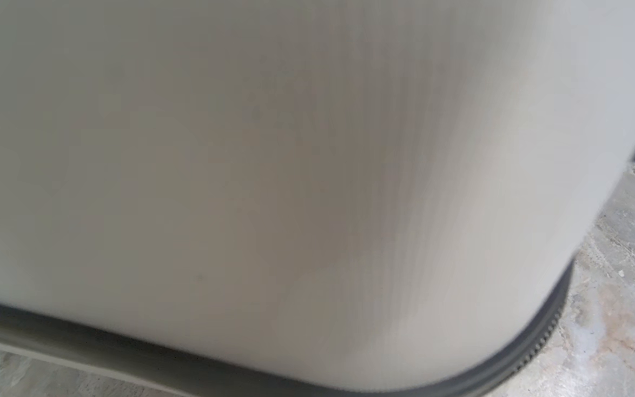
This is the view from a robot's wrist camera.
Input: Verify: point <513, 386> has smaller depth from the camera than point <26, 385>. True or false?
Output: true
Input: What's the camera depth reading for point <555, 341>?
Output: The distance from the camera to point <555, 341> is 0.211 m.
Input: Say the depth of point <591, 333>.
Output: Seen from the camera, point <591, 333> lies at a depth of 0.209 m.
